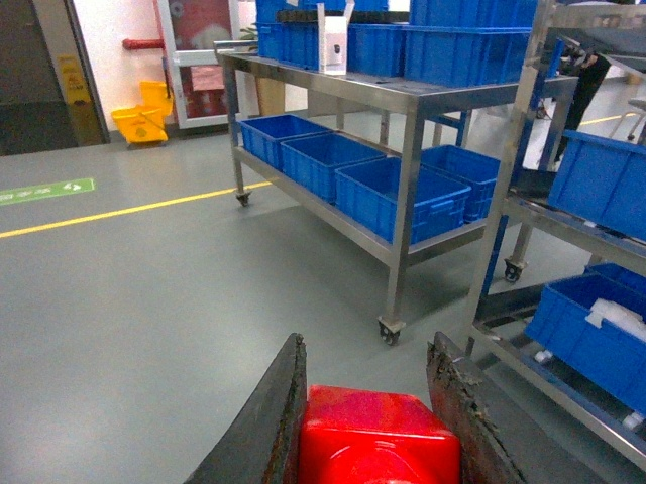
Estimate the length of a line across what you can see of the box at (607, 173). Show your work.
True span ≈ 17.7 cm
Edges: (596, 222), (616, 140)
Span in the image = sqrt((616 - 596)^2 + (222 - 140)^2) = 84 px
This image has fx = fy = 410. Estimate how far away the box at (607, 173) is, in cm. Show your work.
Distance from the camera = focal length * true span / span in the image = 410 * 17.7 / 84 = 86.4 cm
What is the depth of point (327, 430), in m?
0.079
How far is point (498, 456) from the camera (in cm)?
6.5
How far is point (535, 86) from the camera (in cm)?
89.4
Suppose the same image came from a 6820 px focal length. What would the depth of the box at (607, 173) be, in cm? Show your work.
Distance from the camera = focal length * true span / span in the image = 6820 * 17.7 / 84 = 1437.1 cm
